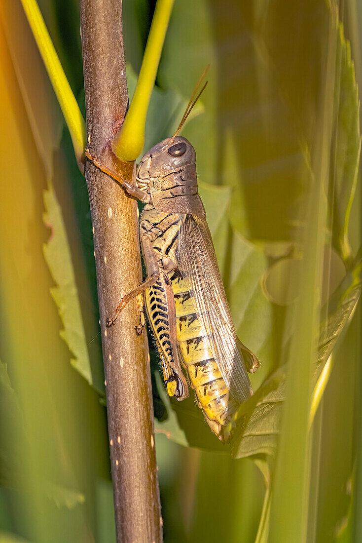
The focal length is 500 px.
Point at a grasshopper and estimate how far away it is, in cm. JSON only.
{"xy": [186, 284], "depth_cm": 6.4}
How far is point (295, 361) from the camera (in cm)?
3.6
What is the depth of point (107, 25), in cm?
4.4
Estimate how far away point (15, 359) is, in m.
0.058
